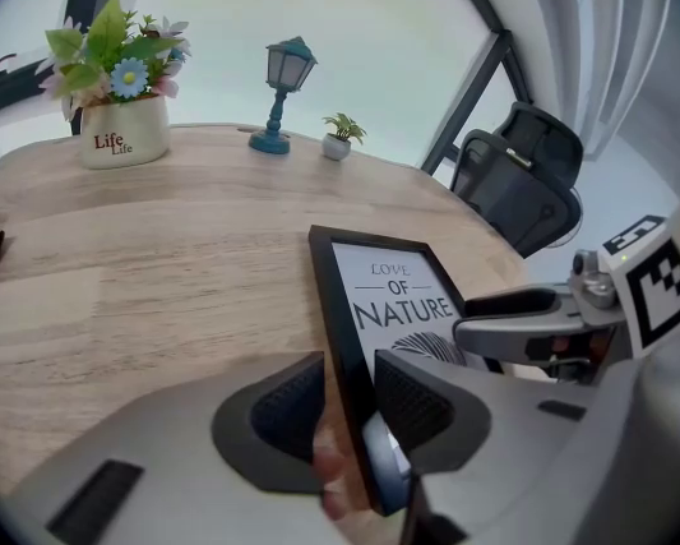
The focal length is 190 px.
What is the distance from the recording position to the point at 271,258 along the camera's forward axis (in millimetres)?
146

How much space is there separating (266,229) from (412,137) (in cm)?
117.4

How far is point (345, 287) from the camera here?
0.144m

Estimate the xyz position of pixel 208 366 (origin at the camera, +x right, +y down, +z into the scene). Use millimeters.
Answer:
(-69, 50, 85)

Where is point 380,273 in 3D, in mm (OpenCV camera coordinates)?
(37, 1, 169)

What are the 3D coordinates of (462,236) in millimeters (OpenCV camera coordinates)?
(254, -71, 349)

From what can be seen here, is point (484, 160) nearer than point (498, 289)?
No

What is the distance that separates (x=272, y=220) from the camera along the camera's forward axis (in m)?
0.174

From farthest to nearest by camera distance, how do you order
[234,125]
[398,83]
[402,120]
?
[402,120] → [398,83] → [234,125]

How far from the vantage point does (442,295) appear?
181mm

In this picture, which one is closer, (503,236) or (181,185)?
(181,185)

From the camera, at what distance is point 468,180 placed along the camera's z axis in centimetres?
62.5

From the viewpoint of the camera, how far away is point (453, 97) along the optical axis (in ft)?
2.474

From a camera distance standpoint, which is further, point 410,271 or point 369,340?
point 410,271

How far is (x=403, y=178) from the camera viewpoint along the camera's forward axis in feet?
1.549

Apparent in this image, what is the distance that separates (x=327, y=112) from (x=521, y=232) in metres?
0.893

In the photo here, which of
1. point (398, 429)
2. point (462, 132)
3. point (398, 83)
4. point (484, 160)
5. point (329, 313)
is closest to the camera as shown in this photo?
point (398, 429)

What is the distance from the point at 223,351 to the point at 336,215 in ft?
0.586

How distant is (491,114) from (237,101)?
1.664 metres

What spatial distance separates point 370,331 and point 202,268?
12.4cm

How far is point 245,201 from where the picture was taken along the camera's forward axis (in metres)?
0.177

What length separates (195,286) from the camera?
0.355 ft

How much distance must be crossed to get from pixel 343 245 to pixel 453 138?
130.0 centimetres
